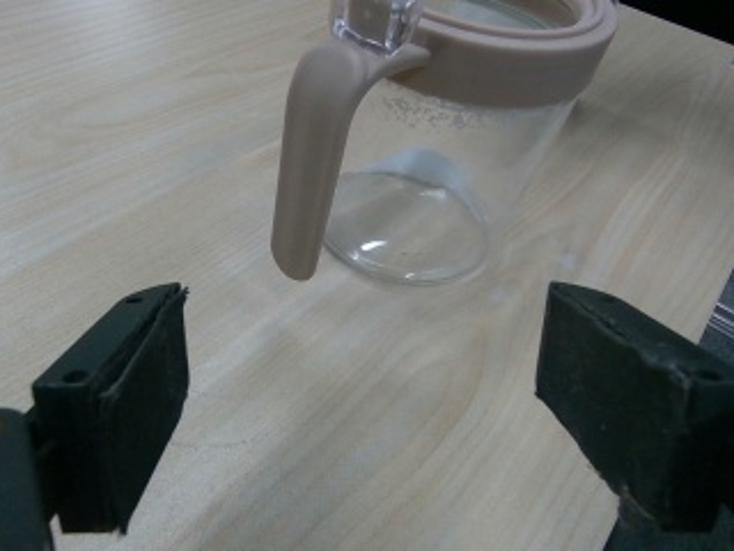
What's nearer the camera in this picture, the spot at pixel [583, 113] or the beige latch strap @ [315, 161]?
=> The beige latch strap @ [315, 161]
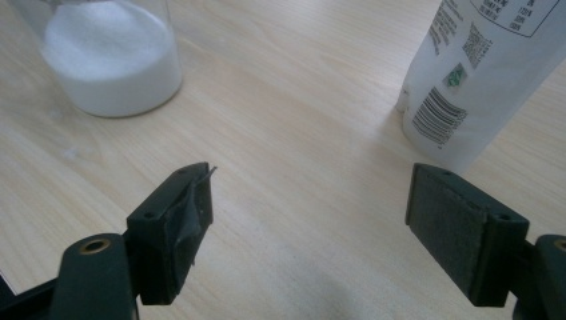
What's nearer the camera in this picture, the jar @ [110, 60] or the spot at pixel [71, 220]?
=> The spot at pixel [71, 220]
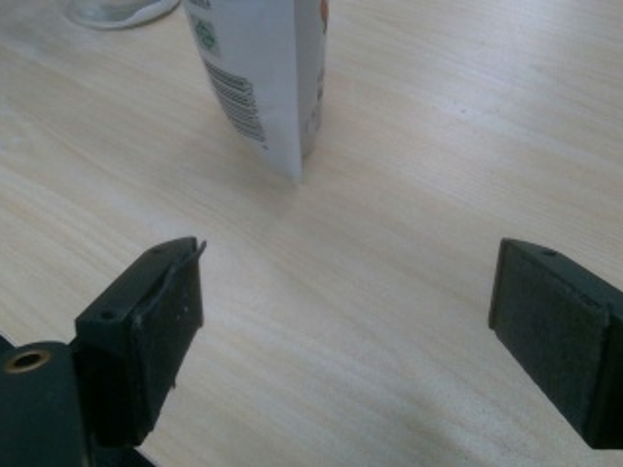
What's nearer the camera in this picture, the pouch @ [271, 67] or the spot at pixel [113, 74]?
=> The pouch @ [271, 67]
